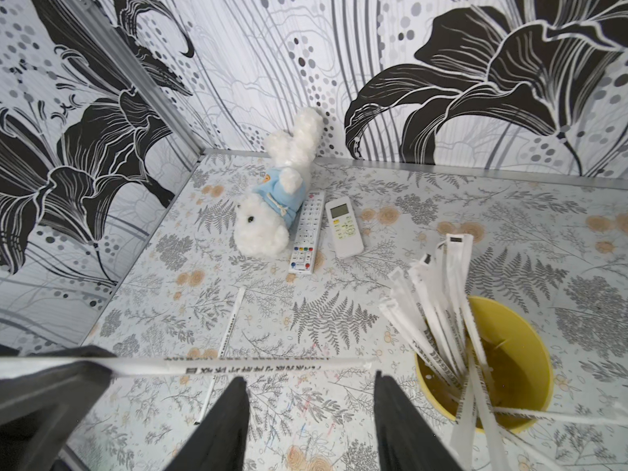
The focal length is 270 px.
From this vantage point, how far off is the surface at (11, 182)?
0.535m
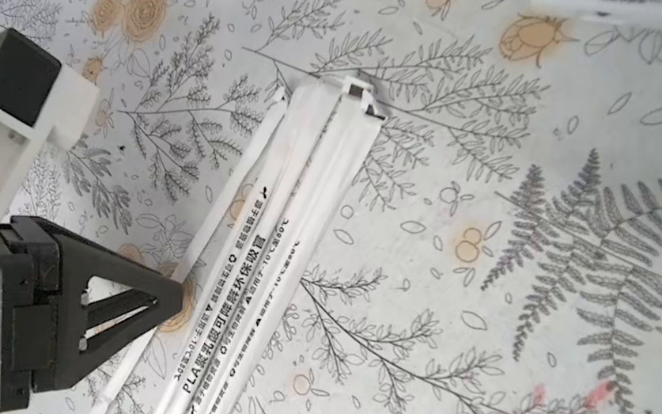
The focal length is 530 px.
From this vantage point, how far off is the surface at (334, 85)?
0.278m
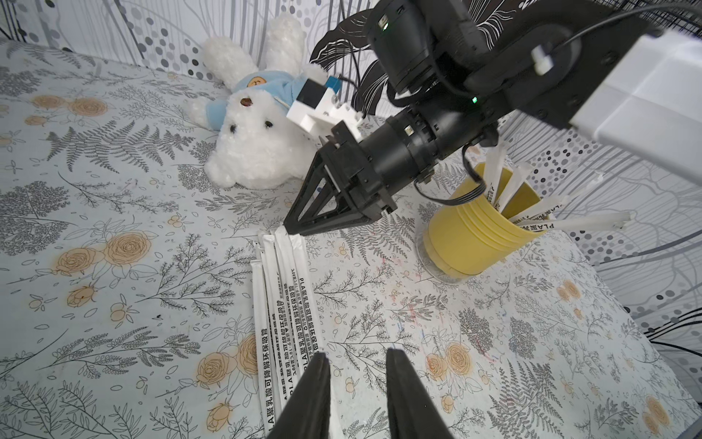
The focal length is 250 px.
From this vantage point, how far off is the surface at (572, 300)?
0.497m
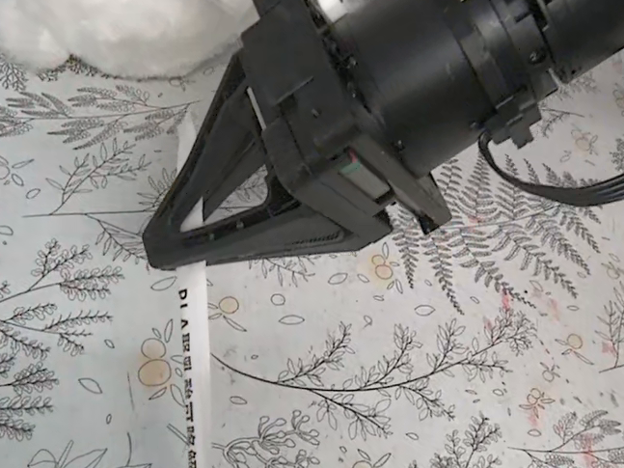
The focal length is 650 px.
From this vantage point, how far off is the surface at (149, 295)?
0.289m
